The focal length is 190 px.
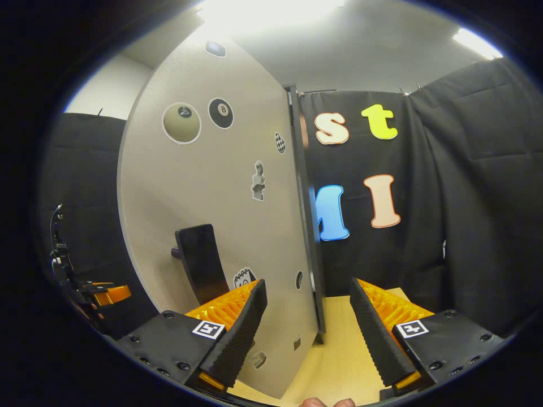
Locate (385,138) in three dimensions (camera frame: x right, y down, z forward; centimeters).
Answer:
(61.8, -42.7, 79.9)

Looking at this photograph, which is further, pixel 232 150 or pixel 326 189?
pixel 326 189

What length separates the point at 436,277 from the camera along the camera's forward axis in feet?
1.92

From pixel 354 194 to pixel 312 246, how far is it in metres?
0.58

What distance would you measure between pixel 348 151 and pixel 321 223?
1.467ft

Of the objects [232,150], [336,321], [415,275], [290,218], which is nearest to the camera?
[232,150]

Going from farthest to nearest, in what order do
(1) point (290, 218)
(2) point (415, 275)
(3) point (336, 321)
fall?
(2) point (415, 275), (3) point (336, 321), (1) point (290, 218)

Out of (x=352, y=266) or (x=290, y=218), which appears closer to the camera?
(x=290, y=218)

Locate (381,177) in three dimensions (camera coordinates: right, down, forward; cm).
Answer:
(56.4, -16.2, 79.7)

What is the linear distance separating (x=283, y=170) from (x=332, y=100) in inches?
34.79

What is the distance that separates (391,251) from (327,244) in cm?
37.0

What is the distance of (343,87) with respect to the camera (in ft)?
2.88

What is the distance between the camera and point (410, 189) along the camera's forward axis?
2.460 ft

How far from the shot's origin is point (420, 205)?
0.71 meters

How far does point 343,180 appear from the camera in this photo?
2.730 feet

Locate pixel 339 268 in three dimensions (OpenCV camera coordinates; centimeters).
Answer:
(33.9, 38.5, 82.8)

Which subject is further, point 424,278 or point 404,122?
point 404,122

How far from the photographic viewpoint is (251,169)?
240mm

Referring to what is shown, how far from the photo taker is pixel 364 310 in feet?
0.29

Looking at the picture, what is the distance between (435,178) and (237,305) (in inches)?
41.05

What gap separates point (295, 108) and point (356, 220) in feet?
2.25

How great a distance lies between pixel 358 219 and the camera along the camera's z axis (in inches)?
32.07

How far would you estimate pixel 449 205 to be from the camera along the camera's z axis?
54.9cm
